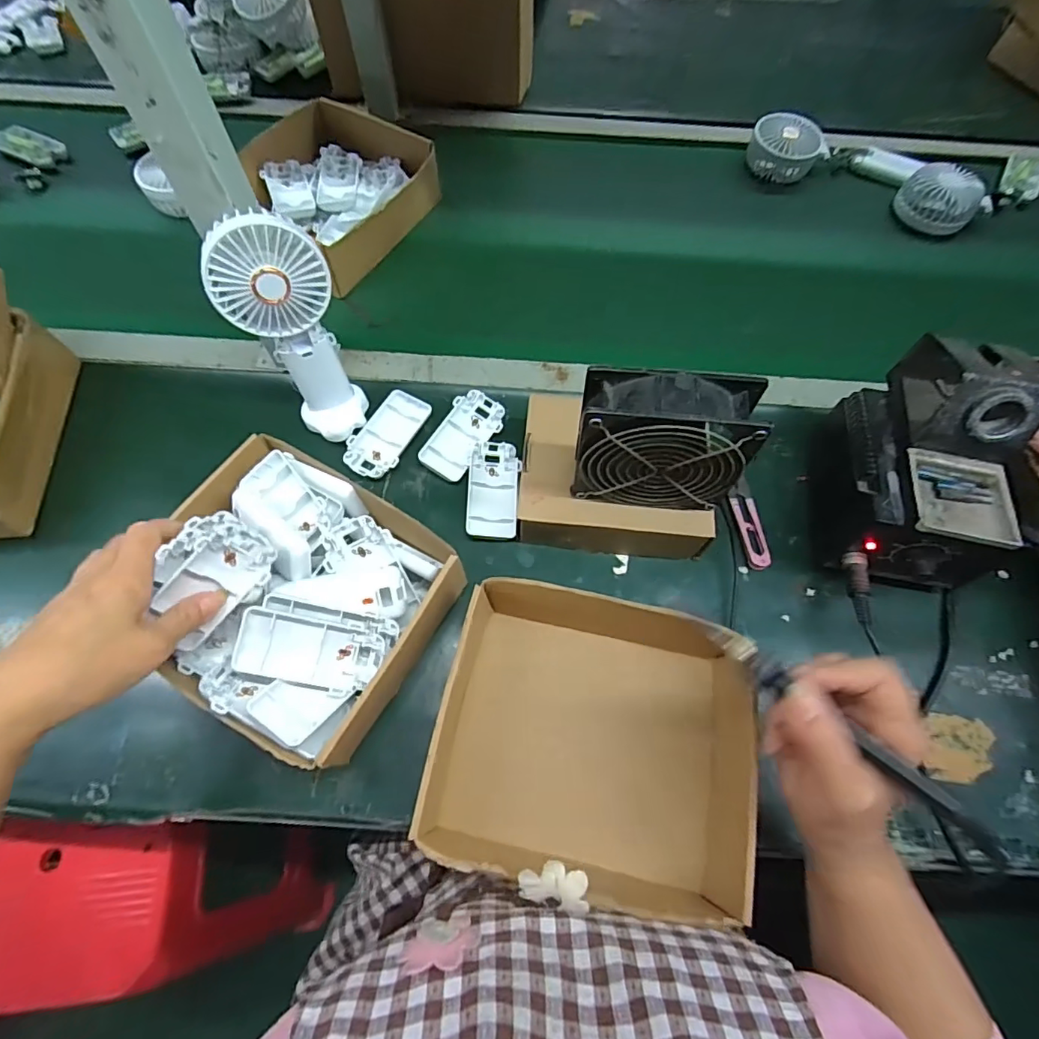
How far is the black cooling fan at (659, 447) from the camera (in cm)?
39.1
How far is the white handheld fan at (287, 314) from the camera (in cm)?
44.6
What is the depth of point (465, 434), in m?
0.508
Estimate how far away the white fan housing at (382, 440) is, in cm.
51.4
